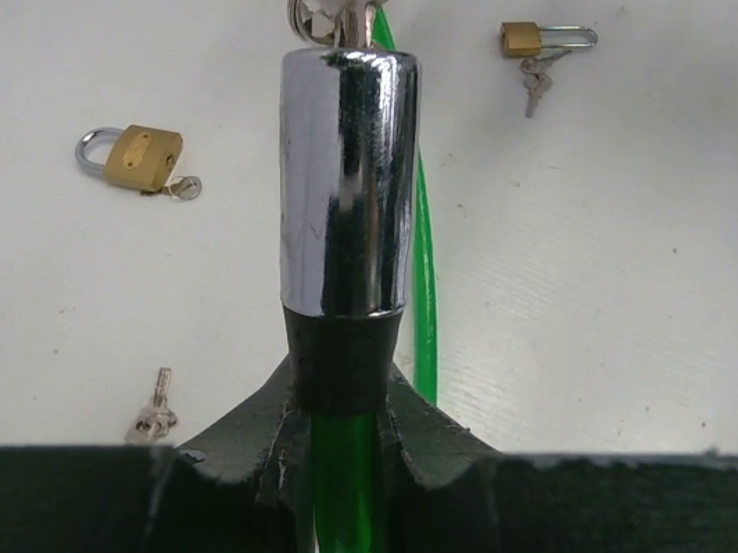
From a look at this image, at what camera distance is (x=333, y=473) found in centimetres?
9.8

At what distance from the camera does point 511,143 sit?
0.391 m

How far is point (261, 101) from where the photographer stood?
0.413 m

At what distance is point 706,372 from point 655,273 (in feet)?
0.212

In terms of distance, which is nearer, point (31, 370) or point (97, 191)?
point (31, 370)

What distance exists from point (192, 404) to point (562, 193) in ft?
0.893

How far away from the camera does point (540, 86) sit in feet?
1.361

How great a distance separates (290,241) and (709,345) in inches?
12.55

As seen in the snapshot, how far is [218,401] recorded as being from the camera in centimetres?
30.7

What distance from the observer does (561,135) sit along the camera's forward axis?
393mm

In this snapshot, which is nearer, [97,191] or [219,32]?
[97,191]

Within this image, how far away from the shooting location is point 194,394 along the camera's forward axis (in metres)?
0.309

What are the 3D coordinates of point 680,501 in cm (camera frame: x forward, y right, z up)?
(3.2, 1.8, -1.3)

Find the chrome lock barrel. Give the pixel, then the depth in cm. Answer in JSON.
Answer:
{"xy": [350, 189], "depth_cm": 7.9}

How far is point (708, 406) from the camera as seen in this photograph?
0.304 m

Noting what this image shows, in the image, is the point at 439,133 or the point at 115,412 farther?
the point at 439,133

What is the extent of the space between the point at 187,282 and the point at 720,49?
0.432m

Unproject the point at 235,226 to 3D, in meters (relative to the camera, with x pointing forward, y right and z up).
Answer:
(0.362, -0.090, 0.033)
